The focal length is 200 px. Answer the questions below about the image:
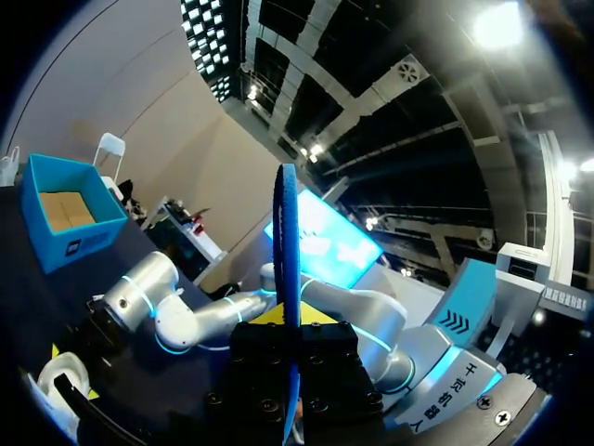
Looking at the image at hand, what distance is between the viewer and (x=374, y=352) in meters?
0.276

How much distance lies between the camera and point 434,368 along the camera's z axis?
0.288m

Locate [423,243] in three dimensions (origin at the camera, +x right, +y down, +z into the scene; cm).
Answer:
(555.5, 70.7, 717.6)

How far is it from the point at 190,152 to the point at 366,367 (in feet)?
8.558

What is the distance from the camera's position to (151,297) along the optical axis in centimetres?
29.5

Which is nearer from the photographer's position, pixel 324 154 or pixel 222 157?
pixel 222 157

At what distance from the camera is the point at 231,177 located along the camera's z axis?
7.151ft

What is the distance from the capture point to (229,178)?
85.65 inches

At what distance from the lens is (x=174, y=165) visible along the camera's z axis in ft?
6.750

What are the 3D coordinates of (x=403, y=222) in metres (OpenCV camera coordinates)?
(4.527, -0.210, 7.357)

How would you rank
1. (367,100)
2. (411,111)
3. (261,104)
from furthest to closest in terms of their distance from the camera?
(261,104)
(367,100)
(411,111)

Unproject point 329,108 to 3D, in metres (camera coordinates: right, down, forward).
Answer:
(1.211, -4.155, 5.875)

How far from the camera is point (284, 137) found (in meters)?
8.599

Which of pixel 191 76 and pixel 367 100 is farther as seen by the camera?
pixel 367 100

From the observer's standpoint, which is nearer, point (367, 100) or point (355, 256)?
point (355, 256)

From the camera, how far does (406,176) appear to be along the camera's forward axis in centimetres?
589.0

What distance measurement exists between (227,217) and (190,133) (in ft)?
4.028

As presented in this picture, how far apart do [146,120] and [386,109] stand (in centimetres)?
581.2

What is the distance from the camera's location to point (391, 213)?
760.3 cm

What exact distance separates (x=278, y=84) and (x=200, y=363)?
8.283 metres

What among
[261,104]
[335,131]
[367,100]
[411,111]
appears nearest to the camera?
[411,111]

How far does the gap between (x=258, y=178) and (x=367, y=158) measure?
18.956 ft

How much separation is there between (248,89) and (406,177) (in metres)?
7.814
